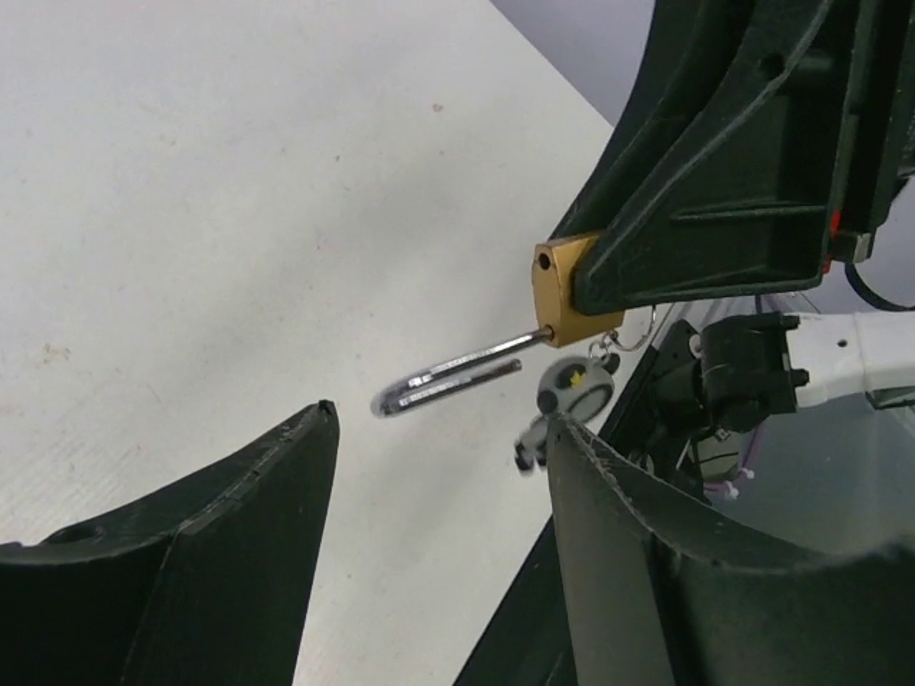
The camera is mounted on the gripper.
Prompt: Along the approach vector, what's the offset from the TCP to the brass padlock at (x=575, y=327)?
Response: The brass padlock at (x=575, y=327) is 0.038m ahead.

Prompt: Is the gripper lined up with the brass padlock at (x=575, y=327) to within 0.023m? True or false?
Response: false

